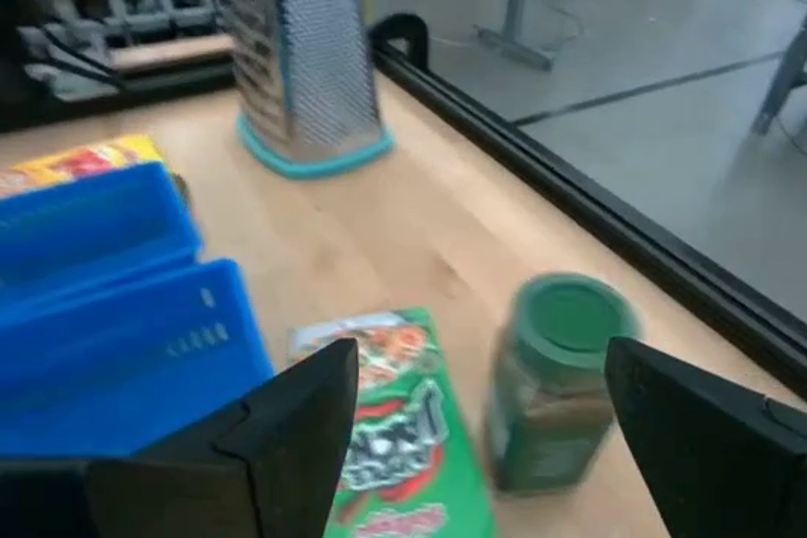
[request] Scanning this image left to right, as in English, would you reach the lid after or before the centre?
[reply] after
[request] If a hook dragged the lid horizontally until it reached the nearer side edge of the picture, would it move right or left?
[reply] right
